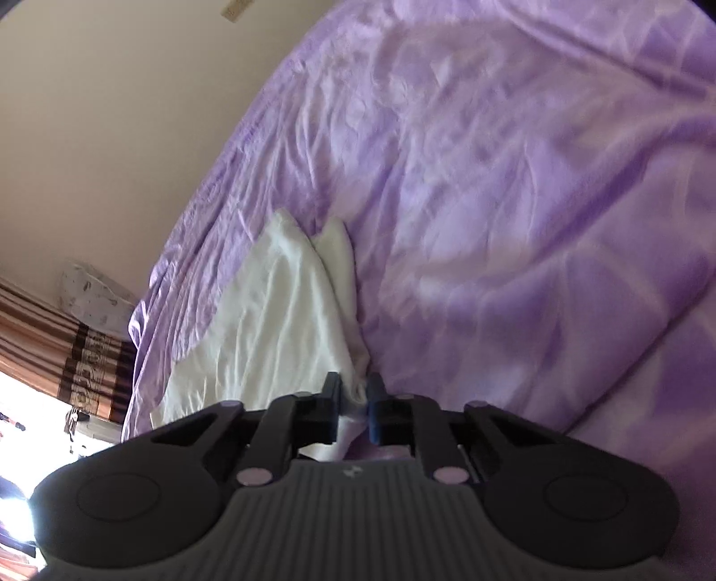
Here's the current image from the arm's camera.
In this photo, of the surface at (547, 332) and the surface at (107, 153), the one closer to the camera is the surface at (547, 332).
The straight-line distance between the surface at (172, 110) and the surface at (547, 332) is 1963 mm.
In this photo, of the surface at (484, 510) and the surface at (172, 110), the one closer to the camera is the surface at (484, 510).
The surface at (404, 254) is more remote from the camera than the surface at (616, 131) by 117 mm.
